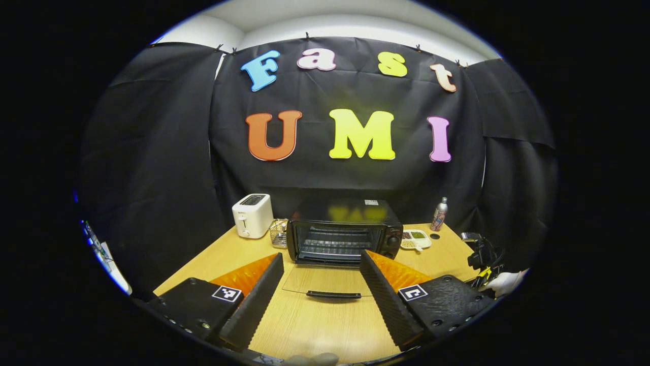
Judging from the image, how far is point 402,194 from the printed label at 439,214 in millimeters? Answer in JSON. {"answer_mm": 237}
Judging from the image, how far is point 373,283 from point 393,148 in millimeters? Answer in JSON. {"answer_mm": 796}
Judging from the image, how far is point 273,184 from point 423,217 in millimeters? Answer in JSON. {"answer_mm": 869}
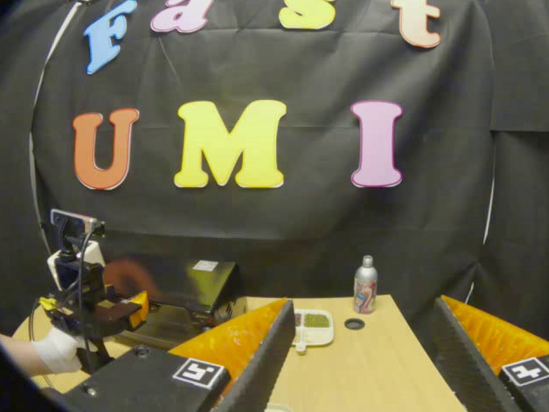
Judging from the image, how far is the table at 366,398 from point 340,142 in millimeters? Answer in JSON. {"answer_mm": 766}
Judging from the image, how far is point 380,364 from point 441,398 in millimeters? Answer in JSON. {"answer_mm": 170}
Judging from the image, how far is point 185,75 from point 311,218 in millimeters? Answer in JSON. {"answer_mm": 693}
